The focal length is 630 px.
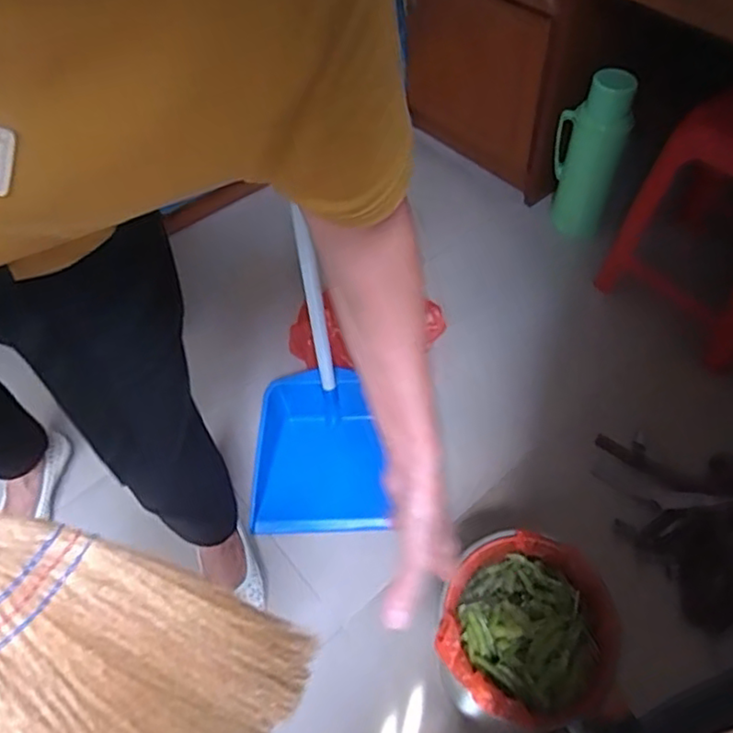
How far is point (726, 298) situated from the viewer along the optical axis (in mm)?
1296

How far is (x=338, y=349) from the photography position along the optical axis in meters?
1.22

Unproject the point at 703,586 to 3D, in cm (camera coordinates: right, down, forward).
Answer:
(55.1, 35.6, 103.5)

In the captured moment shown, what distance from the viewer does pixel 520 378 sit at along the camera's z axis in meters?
1.55

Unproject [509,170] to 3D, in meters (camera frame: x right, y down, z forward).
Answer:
(0.374, -0.509, 1.589)

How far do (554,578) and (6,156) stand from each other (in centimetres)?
82.2

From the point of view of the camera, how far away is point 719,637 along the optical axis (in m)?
1.00

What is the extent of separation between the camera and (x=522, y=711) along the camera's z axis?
0.73m

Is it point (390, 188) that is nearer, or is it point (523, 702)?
point (390, 188)

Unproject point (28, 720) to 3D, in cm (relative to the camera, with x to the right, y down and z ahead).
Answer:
(-21.7, 22.7, 43.9)

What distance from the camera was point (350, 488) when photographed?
123.7cm

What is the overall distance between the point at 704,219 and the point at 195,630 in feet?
4.14

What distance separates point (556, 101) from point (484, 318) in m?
0.57

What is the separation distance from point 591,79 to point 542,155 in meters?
0.24

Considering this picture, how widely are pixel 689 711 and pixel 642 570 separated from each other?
1.408 feet

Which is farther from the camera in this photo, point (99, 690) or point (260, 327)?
point (260, 327)

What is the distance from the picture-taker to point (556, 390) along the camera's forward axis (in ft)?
4.79

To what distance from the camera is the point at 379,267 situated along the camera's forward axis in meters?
0.41

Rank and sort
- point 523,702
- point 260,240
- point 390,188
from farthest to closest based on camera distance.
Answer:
point 260,240
point 523,702
point 390,188

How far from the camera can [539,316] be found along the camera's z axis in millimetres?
1557

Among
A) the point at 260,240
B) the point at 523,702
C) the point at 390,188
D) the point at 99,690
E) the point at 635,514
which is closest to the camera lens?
the point at 390,188

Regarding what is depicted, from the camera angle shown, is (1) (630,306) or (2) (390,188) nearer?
(2) (390,188)

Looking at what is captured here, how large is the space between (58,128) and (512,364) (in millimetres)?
1446
